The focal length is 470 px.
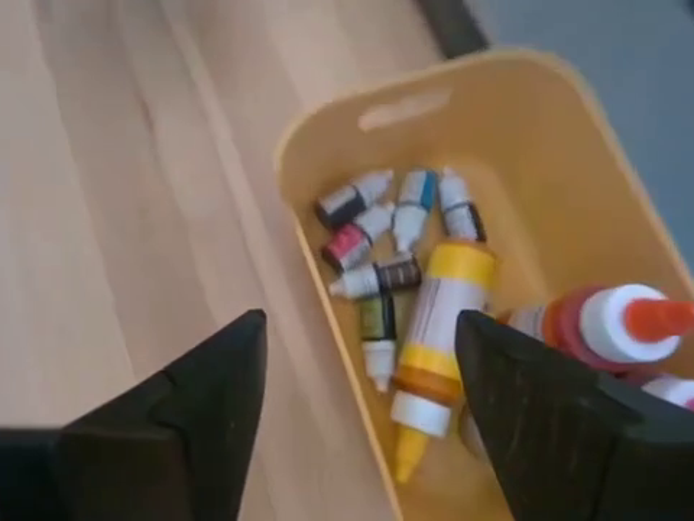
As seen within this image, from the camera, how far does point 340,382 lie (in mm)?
252

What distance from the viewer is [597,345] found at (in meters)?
0.17

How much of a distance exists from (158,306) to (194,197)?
66mm

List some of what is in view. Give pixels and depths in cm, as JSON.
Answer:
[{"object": "larger yellow bottle", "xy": [438, 336], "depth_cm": 22.7}, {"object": "orange bin", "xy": [528, 109], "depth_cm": 23.3}]

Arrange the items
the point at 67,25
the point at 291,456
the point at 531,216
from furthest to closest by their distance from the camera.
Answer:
the point at 67,25 > the point at 531,216 > the point at 291,456

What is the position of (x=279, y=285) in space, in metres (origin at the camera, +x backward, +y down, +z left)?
(-0.261, 0.014, 0.038)

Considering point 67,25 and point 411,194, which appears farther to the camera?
point 67,25

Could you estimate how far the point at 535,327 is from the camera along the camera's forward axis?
0.21 meters

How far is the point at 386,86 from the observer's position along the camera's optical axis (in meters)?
0.21

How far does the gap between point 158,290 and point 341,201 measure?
0.370 feet

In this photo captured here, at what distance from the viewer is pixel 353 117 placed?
0.22m

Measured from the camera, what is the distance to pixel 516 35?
315 mm

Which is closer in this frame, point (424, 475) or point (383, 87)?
point (383, 87)

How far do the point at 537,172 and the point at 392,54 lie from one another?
4.93 inches

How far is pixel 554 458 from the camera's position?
72mm

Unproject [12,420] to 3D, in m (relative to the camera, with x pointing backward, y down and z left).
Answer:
(-0.231, 0.084, 0.175)

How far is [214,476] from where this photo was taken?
0.07 meters

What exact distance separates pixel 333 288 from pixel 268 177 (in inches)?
3.14
